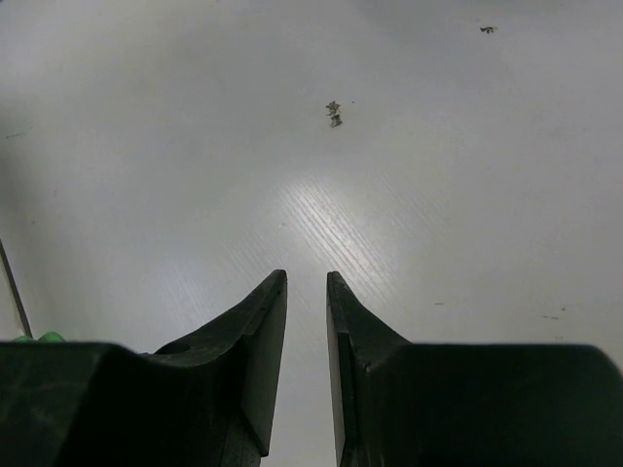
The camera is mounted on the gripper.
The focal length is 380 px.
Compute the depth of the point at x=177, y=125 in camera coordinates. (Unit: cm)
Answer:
42.6 cm
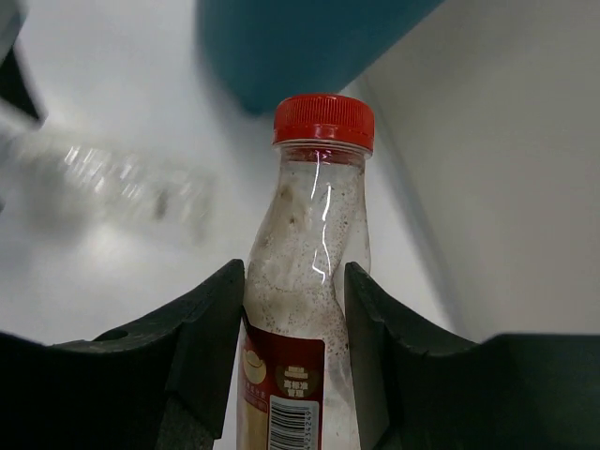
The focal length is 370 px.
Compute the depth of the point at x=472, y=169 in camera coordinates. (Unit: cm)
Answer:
46.9 cm
